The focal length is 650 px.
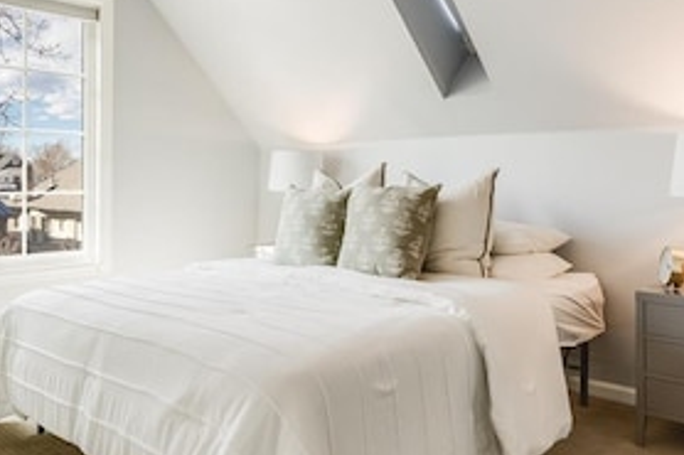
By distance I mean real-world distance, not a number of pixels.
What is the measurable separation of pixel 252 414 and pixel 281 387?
0.09 metres

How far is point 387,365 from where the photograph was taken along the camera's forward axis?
186 cm

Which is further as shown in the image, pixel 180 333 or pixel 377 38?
pixel 377 38

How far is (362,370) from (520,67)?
2063 millimetres

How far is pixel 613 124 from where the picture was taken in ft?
10.6

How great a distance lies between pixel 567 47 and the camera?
9.88 ft

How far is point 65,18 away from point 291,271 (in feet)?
7.46

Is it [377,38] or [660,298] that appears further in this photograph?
[377,38]

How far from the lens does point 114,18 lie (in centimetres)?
395

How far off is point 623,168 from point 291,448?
2.37 metres

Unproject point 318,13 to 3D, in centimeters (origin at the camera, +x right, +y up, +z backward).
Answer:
(-13, 121, -354)

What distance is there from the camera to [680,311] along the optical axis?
260cm

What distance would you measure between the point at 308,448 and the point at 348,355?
299 mm

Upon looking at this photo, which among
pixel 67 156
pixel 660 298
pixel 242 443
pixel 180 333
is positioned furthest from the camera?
pixel 67 156

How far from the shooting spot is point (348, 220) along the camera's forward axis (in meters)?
3.02

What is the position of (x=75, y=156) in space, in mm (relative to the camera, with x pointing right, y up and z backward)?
(-1644, 453, -3962)

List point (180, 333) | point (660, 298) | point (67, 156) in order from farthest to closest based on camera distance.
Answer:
point (67, 156) > point (660, 298) > point (180, 333)

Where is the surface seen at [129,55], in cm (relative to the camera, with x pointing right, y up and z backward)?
(-136, 111, -404)

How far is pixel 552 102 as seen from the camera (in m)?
3.30

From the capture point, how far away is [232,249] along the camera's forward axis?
4.78 m

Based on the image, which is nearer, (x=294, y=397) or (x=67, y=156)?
(x=294, y=397)

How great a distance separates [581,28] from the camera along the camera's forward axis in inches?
114

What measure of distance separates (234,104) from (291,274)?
2207 millimetres
